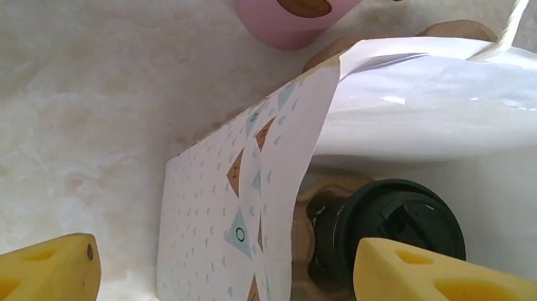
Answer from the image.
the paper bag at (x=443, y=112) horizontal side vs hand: Right.
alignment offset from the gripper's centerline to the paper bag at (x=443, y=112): Right: 0.11 metres, then down: 0.02 metres.
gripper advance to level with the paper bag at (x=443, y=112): 0.12 metres.
